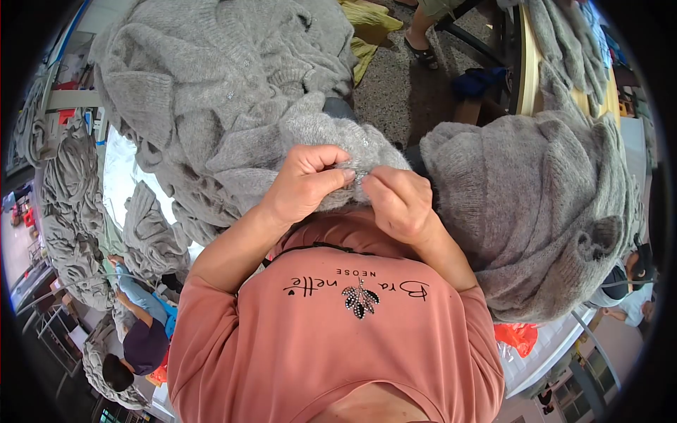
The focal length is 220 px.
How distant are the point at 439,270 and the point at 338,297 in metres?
0.151

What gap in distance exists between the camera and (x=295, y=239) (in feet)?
1.120

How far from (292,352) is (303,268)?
0.091 m

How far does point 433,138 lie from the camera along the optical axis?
0.422 meters

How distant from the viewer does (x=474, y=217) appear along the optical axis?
29.4 centimetres

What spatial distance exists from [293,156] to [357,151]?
9.7 cm

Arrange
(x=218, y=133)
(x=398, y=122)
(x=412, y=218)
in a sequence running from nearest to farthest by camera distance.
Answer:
(x=412, y=218) → (x=218, y=133) → (x=398, y=122)

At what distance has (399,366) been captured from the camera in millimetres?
157

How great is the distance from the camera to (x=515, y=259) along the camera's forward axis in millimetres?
246

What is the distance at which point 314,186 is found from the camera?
0.198m

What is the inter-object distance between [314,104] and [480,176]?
0.330 meters

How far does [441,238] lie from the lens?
258 millimetres

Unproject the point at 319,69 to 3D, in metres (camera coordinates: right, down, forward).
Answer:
(-0.036, -0.362, 0.443)

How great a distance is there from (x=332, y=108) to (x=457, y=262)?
389 millimetres

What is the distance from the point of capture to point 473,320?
0.220 meters

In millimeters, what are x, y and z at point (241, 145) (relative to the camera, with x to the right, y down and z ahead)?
(-166, -128, 347)

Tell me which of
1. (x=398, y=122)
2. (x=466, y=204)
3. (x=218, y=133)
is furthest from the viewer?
(x=398, y=122)

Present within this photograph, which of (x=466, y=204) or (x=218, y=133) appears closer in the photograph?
(x=466, y=204)

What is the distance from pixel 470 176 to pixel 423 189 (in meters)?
0.152

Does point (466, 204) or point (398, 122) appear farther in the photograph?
point (398, 122)

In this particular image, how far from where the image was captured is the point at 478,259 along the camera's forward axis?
1.084 ft

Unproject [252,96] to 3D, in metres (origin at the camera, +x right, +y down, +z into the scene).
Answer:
(-0.152, -0.222, 0.337)
